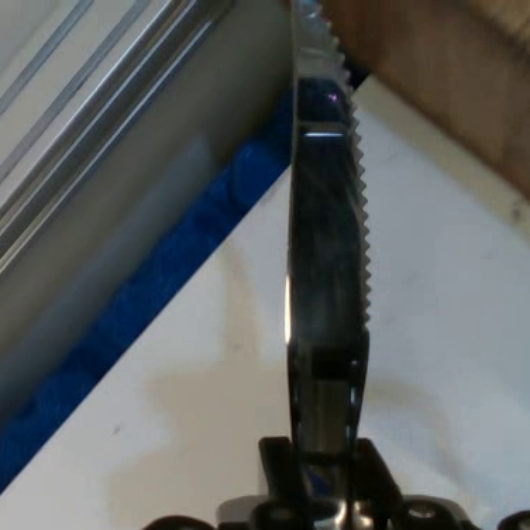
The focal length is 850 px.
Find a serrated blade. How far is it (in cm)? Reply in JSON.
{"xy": [326, 330], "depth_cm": 16.1}
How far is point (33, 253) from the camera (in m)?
0.589
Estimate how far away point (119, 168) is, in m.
0.584
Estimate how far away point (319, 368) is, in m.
0.164
